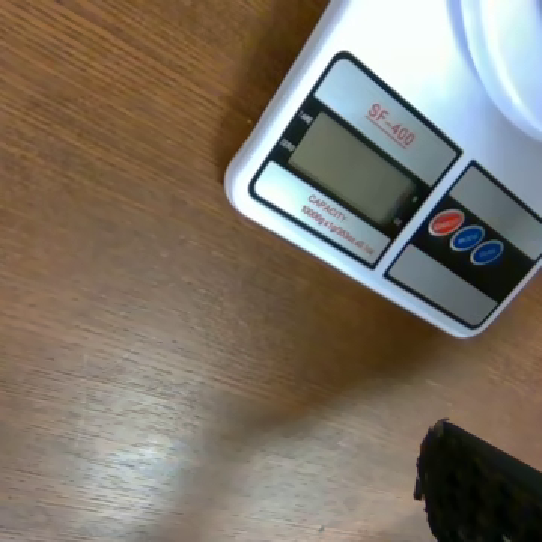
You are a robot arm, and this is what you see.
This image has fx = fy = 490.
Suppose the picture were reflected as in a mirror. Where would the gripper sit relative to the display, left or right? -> right
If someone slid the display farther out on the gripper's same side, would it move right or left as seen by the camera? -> right
